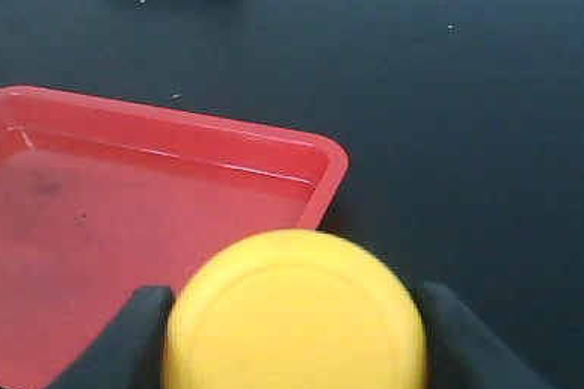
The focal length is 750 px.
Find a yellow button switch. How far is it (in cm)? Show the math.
Location: (296, 352)
Edges: (163, 373), (424, 373)
Apparent size = 424 − 163 = 261 px
Real size ≈ 3.5 cm
Distance from the camera = focal length × real size ÷ apparent size = 750 × 3.5 ÷ 261 = 10.1 cm
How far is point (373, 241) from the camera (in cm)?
51.1
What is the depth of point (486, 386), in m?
0.09
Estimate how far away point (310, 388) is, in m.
0.09
